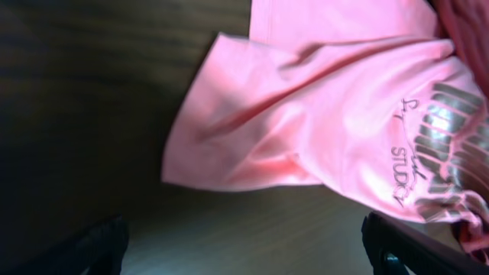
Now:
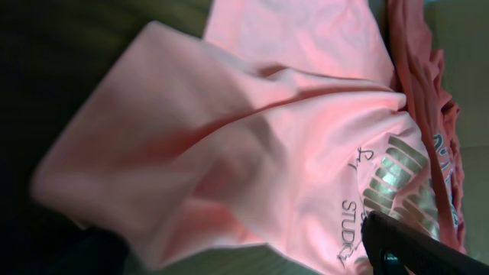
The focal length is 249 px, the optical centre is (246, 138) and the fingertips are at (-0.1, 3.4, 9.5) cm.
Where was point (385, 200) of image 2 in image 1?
[440, 145]
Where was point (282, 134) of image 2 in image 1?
[325, 99]
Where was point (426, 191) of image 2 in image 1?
[487, 130]
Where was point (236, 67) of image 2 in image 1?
[279, 54]
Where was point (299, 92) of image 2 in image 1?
[337, 62]
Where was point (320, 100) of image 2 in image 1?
[357, 65]
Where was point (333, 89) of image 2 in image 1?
[368, 52]
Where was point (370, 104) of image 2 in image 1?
[409, 57]
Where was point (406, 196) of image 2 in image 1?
[465, 139]
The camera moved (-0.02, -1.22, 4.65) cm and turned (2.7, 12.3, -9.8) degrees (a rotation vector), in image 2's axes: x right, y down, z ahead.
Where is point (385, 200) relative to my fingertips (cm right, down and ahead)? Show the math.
In image 1: (440, 145)
Lens distortion: small
Corrected for the turn = (440, 145) rotated by (-2.7, -12.3, 9.8) degrees = (362, 180)
Shift in x = 362 - 385 = -23 px
Pixels from centre = 362 - 246 = 116 px
Depth = (focal length * move right - pixels from centre * move ahead) / shift = (249 * (-0.02) - 116 * 4.65) / (-23) = (-4.98 - 539.4) / (-23) = -544.38 / (-23) = 23.7 cm
Right of the camera ≈ 13.4 cm
Down from the camera ≈ 6.0 cm
From the fingertips = (right, down, depth) - fingertips = (13.4, 6.0, 23.7) - (-0.1, 3.4, 9.5) = (13.5, 2.6, 14.2) cm
Is that point where the fingertips would close? no
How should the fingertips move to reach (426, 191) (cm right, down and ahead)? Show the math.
In image 1: (487, 130)
Lens distortion: small
Corrected for the turn = (487, 130) rotated by (-2.7, -12.3, 9.8) degrees = (398, 173)
Shift in x = 398 - 426 = -28 px
Pixels from centre = 398 - 246 = 152 px
Depth = (focal length * move right - pixels from centre * move ahead) / shift = (249 * (-0.02) - 152 * 4.65) / (-28) = (-4.98 - 706.8) / (-28) = -711.78 / (-28) = 25.4 cm
Right of the camera ≈ 18.6 cm
Down from the camera ≈ 5.5 cm
From the fingertips = (right, down, depth) - fingertips = (18.6, 5.5, 25.4) - (-0.1, 3.4, 9.5) = (18.7, 2.1, 15.9) cm
Is that point where the fingertips would close? no
